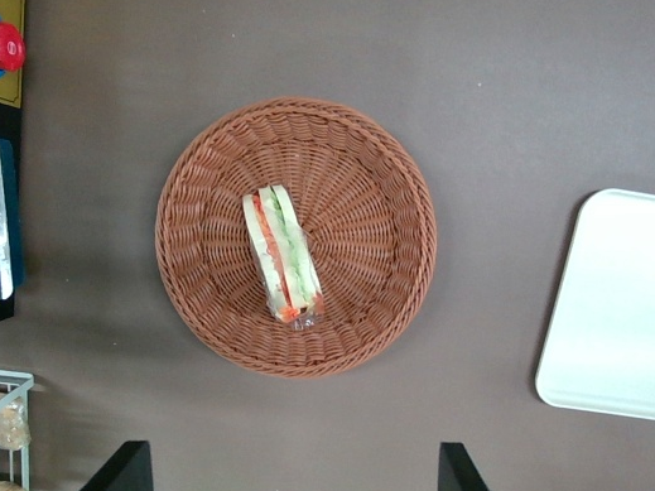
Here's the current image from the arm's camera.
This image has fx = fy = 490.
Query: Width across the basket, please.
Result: 29.2 cm
